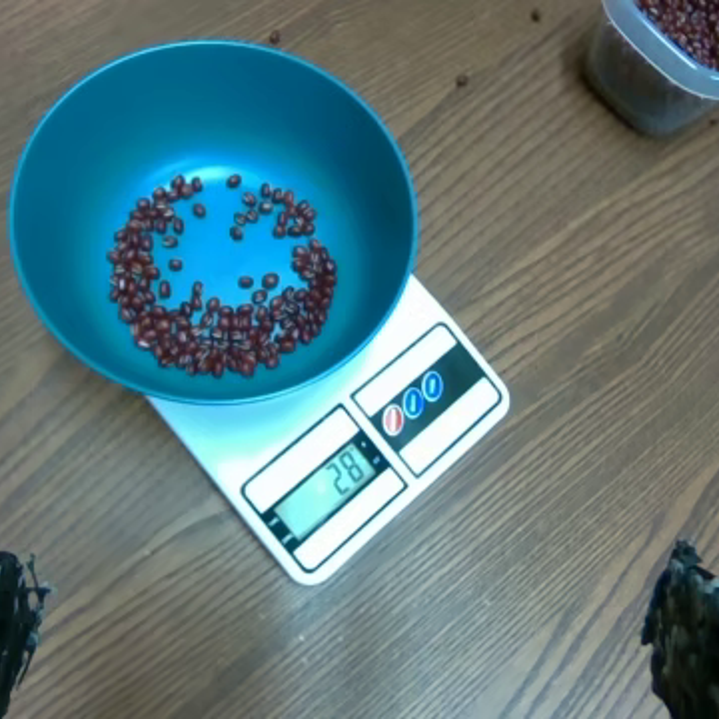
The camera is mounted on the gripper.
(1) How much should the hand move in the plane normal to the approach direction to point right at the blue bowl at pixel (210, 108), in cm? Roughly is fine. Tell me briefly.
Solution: The gripper should go 7 cm left and 4 cm up.
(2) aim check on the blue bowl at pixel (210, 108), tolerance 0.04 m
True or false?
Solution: false
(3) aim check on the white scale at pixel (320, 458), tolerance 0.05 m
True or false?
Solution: false
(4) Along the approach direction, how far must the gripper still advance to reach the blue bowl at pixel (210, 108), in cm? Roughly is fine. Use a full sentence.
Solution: The approach depth from the fingertips to the blue bowl at pixel (210, 108) is about 27 cm.
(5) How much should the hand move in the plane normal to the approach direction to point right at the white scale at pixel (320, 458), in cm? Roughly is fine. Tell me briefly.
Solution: Go 1 cm left and 12 cm down.
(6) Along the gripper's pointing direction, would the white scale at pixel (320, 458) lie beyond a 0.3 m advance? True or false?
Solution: false
